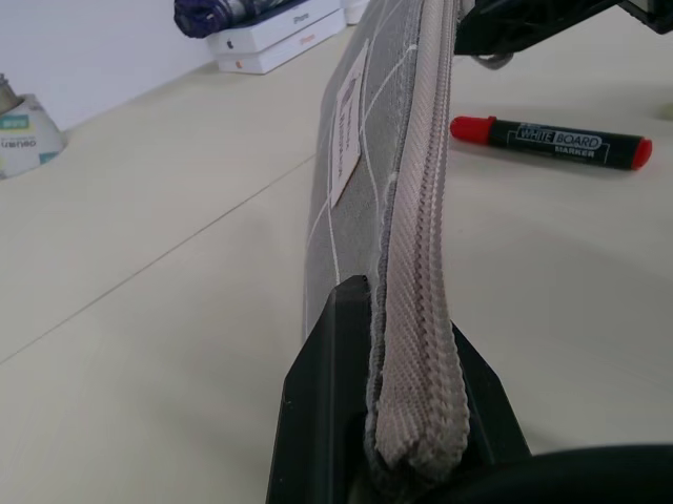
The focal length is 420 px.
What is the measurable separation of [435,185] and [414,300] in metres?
0.02

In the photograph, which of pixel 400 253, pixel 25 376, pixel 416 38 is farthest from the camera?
pixel 25 376

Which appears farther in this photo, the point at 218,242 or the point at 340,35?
the point at 340,35

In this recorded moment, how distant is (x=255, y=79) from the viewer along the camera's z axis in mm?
527

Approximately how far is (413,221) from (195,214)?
0.27 metres

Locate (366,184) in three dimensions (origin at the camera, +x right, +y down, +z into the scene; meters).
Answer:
(0.008, -0.018, 0.110)

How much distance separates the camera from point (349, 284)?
0.277ft

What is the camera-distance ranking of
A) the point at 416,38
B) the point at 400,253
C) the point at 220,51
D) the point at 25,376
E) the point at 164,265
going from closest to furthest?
the point at 400,253 < the point at 416,38 < the point at 25,376 < the point at 164,265 < the point at 220,51

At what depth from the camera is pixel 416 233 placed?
0.223 ft

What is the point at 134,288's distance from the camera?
257 mm

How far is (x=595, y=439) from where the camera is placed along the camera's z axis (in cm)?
13.0

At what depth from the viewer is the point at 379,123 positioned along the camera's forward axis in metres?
0.11

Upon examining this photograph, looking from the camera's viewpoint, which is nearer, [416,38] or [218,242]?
[416,38]

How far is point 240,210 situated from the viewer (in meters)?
0.30

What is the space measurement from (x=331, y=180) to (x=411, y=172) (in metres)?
0.07

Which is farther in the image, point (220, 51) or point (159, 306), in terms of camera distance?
point (220, 51)

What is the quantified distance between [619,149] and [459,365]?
0.23 meters

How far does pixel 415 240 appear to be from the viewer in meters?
0.07

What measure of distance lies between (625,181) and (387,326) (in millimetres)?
220

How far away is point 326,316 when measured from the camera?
7.4cm

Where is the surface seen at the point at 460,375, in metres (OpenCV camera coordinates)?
(0.018, 0.018, 0.061)

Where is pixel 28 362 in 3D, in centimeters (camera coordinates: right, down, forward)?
(-16.8, 6.0, 22.6)

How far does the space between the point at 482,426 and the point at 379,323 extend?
2.0cm
